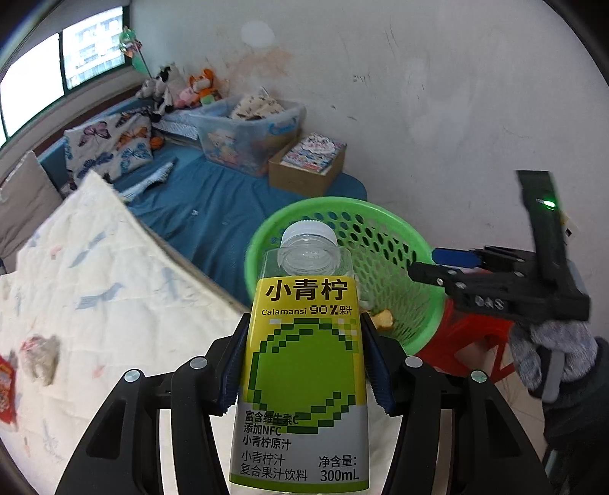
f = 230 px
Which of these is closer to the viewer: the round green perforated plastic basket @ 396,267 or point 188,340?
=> Point 188,340.
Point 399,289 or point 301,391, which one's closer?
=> Point 301,391.
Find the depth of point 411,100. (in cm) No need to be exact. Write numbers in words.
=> Fifty-nine centimetres.
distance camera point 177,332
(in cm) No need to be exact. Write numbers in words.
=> Nineteen centimetres.
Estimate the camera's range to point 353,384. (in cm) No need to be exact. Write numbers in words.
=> Eight centimetres.
